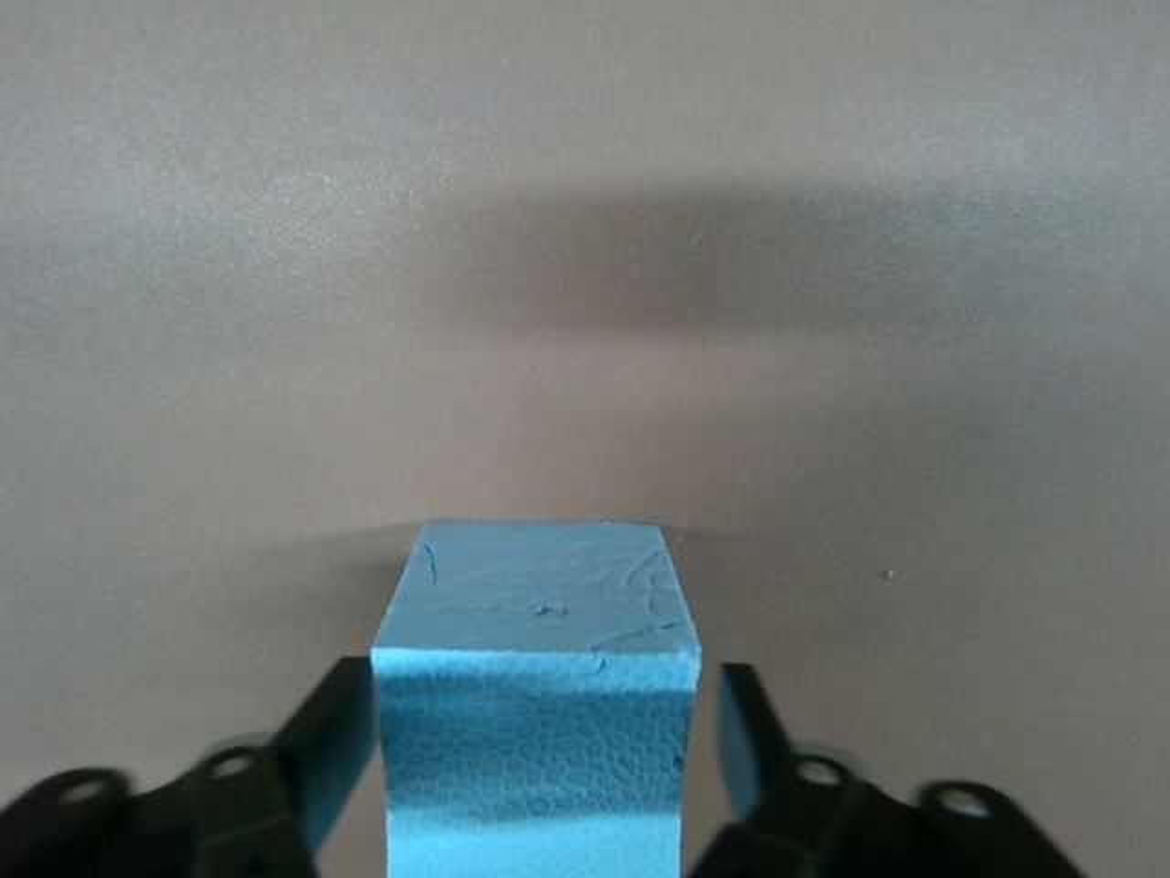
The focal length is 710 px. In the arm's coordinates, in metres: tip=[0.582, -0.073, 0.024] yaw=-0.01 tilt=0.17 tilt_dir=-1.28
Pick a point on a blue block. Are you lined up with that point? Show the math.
Blue block: pixel (538, 705)
Spot straight below the gripper: (546, 714)
Gap right in the image: about 0.000 m
Gap up in the image: about 0.027 m
Image right, in the arm's axes = (cos(yaw), sin(yaw)) = (cos(-0.01), sin(-0.01)) = (1.000, -0.010)
Image up, in the arm's axes = (-sin(yaw), cos(yaw)) = (0.010, 1.000)
Move = gap right * image right + gap up * image up = 0.000 * (1.000, -0.010) + 0.027 * (0.010, 1.000) = (0.000, 0.027) m
Goal = tip + move = (0.582, -0.073) + (0.000, 0.027) = (0.582, -0.046) m
Distance to move = sqrt(0.000^2 + 0.027^2) = 0.027 m
Lined up (within 0.02 m)? 0.027 >= 0.02, so no
